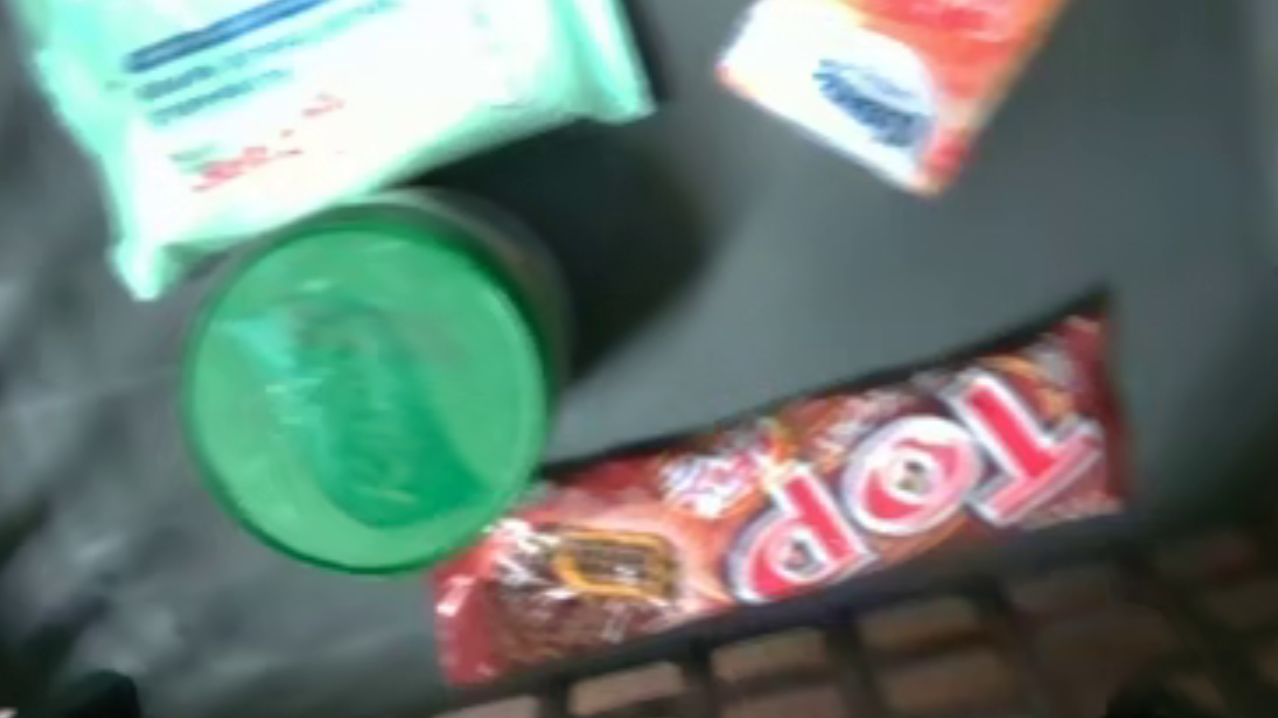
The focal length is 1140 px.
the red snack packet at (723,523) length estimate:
0.171 m
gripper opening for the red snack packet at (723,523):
0.043 m
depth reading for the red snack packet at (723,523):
0.275 m
